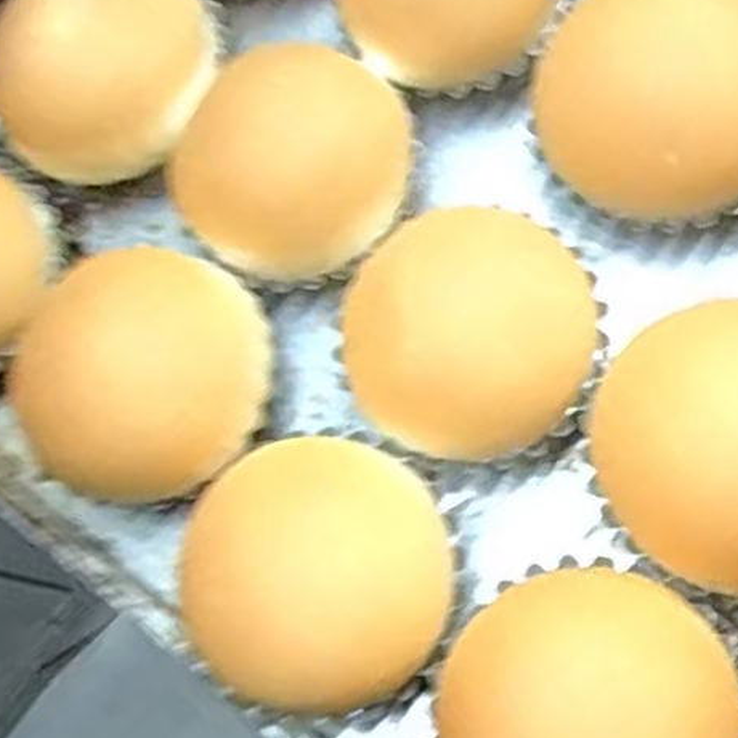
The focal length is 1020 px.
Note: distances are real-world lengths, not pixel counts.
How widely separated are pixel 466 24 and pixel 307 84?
0.211ft

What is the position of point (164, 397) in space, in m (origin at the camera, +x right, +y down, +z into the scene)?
(-0.071, 0.010, 0.356)

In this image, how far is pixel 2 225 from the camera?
0.41 metres

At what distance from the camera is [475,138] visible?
41.9cm

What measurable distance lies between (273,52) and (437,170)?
87 mm

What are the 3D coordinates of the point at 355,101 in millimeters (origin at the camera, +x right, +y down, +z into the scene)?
(-5, -98, 372)

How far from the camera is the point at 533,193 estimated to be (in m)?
0.42

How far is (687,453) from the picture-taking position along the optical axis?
303 millimetres

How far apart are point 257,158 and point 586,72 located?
4.69 inches

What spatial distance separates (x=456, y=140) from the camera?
419mm

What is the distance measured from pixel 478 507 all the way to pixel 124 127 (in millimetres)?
205

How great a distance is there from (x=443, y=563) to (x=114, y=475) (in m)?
0.12

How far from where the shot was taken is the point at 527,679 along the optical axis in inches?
11.82

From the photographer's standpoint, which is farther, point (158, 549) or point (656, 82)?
point (158, 549)

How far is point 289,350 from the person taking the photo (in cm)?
41.7

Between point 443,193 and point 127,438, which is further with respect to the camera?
point 443,193

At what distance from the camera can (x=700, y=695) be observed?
290 millimetres

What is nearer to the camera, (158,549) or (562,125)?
(562,125)

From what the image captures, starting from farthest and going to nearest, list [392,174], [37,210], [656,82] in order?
[37,210], [392,174], [656,82]

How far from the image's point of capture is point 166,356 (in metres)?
0.35

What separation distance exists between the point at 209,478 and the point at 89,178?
138mm

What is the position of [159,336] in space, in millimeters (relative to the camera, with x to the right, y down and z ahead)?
(-72, -11, 355)

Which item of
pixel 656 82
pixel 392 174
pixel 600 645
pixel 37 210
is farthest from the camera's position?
pixel 37 210
